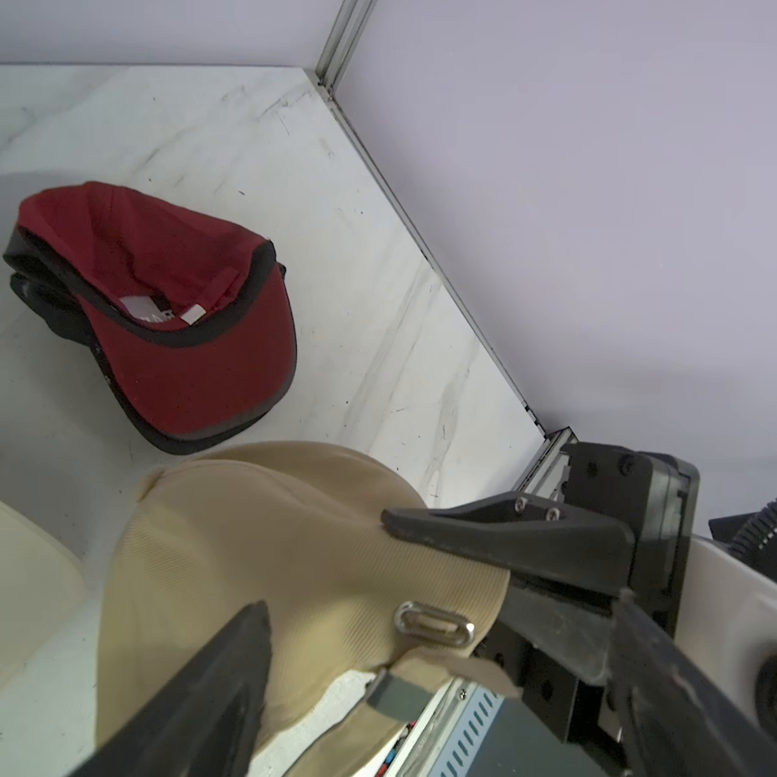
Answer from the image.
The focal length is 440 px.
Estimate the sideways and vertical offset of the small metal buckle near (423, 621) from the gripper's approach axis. Left by 0.7 cm, then down by 3.5 cm.
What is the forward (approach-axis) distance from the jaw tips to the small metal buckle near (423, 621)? 2.7 cm.
